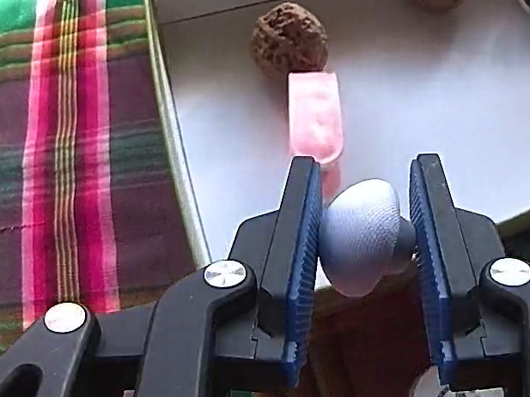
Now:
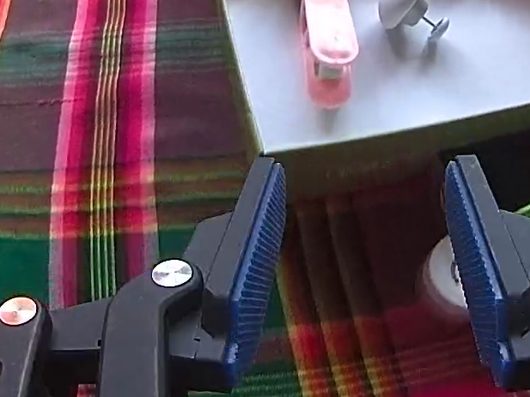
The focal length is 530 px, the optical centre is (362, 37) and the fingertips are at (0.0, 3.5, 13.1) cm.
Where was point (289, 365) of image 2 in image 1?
out of view
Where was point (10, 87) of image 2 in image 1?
out of view
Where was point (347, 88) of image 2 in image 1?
[334, 183]
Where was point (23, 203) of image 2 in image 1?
out of view
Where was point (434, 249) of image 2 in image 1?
[416, 384]
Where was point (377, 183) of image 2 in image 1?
[359, 303]
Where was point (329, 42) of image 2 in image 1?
[311, 130]
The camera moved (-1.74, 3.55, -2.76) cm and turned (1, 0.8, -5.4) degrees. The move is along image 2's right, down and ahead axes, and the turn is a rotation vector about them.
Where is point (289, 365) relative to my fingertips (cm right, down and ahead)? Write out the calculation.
In image 1: out of view, so can't triangulate
Depth by eye ~ 13.5 cm
Right of the camera ~ -2.2 cm
Down from the camera ~ 9.8 cm
Offset = (right, down, depth) - fingertips = (-2.2, 9.8, 13.5) - (0.0, 3.5, 13.1) = (-2.2, 6.3, 0.4) cm
Between the fingers? no
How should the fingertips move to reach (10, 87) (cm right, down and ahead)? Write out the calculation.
In image 1: out of view, so can't triangulate
Depth by eye ~ 18.1 cm
Right of the camera ~ -14.3 cm
Down from the camera ~ 2.1 cm
Offset = (right, down, depth) - fingertips = (-14.3, 2.1, 18.1) - (0.0, 3.5, 13.1) = (-14.3, -1.4, 5.0) cm
Between the fingers? no
